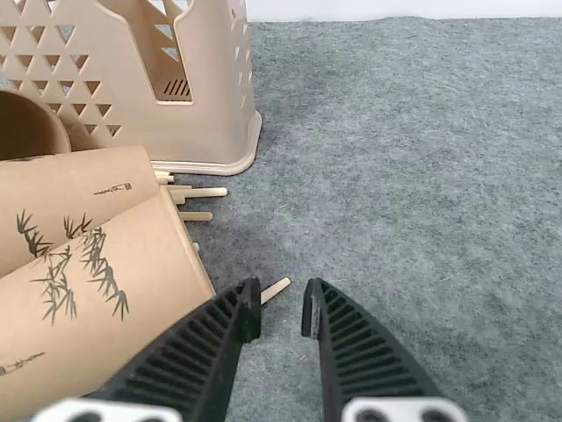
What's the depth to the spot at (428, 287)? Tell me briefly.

Roughly 214 mm.

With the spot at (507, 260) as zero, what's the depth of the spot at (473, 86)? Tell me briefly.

Roughly 103 mm farther from the camera.

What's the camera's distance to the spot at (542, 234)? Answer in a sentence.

I'd say 232 mm.

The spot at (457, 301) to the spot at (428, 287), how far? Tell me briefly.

Just about 16 mm.

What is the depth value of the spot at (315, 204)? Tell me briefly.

Maybe 252 mm.

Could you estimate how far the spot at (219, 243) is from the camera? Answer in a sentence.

I'd say 236 mm.

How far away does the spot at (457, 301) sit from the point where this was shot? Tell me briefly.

Maybe 208 mm.

